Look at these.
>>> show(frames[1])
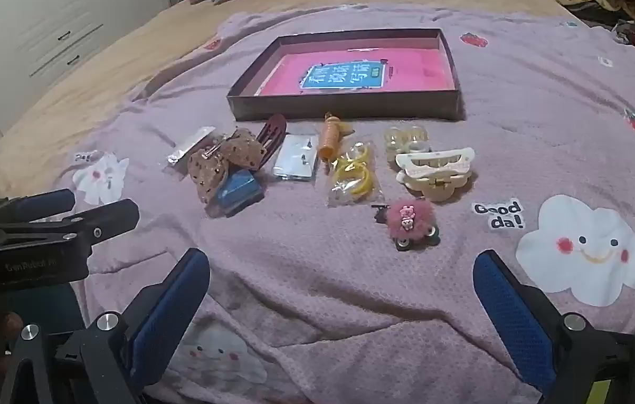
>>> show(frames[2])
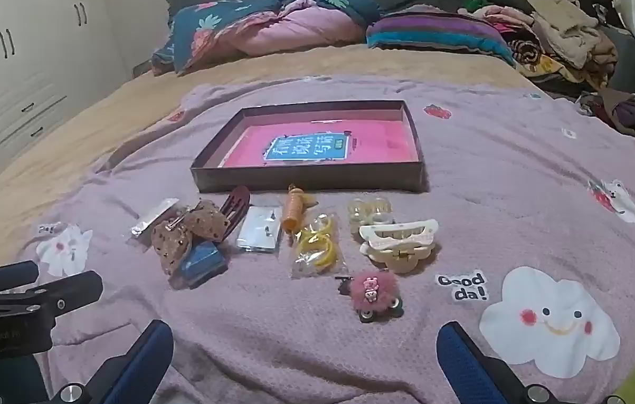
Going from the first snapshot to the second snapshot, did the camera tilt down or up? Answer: up
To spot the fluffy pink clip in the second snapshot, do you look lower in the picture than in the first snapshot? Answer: yes
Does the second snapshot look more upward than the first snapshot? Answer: yes
